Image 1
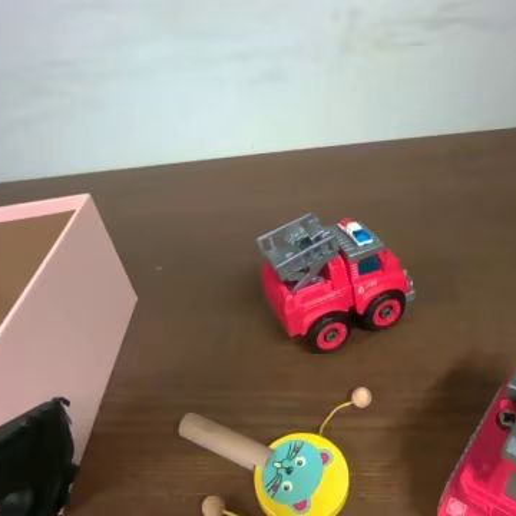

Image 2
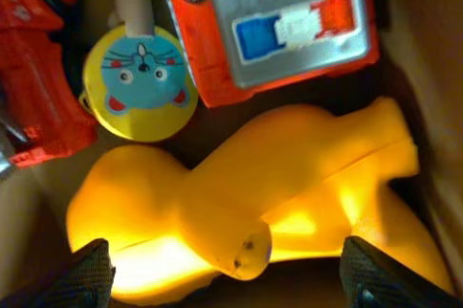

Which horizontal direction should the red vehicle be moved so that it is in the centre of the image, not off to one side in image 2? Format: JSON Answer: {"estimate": "right"}
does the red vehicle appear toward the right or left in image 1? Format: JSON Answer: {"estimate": "right"}
